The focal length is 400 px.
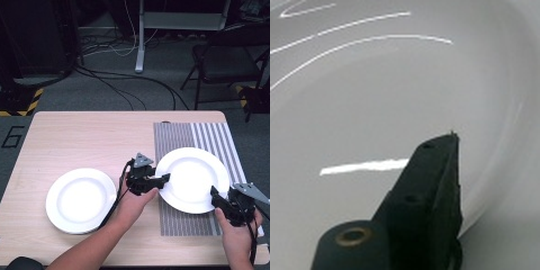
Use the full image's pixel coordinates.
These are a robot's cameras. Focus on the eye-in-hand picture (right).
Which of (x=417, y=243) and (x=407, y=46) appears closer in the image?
(x=417, y=243)

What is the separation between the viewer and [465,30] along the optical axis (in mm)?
170

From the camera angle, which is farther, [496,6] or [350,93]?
[350,93]

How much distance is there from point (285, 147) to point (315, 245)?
5.4cm

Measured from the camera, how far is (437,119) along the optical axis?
16.0 cm

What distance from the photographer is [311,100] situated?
0.192m

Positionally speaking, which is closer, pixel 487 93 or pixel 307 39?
pixel 487 93

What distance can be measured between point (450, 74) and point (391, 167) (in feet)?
0.151

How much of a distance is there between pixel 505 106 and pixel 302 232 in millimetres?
82

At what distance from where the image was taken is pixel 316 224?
15.0 centimetres

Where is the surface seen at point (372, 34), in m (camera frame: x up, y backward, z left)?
(0.047, -0.199, 0.014)

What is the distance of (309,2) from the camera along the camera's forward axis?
0.667 feet

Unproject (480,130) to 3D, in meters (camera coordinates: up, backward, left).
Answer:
(0.002, -0.138, -0.026)

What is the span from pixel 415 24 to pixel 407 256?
5.43 inches

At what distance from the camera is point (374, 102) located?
179 millimetres

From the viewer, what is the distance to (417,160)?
84 millimetres

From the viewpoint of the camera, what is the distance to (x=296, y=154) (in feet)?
0.588
